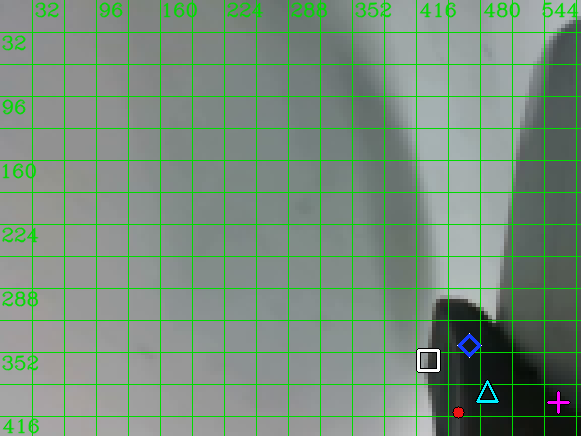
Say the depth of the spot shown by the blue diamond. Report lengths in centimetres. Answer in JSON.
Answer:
{"result_cm": 9.0}
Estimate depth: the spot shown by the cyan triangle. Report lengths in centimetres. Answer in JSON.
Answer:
{"result_cm": 7.5}
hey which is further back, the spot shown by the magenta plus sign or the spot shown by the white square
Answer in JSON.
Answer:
{"result": "spot shown by the white square"}
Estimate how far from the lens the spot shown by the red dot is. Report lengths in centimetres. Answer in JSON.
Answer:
{"result_cm": 7.0}
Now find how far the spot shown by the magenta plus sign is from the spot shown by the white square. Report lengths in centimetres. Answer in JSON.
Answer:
{"result_cm": 4.9}
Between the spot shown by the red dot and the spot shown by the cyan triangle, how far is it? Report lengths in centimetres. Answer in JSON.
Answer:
{"result_cm": 0.8}
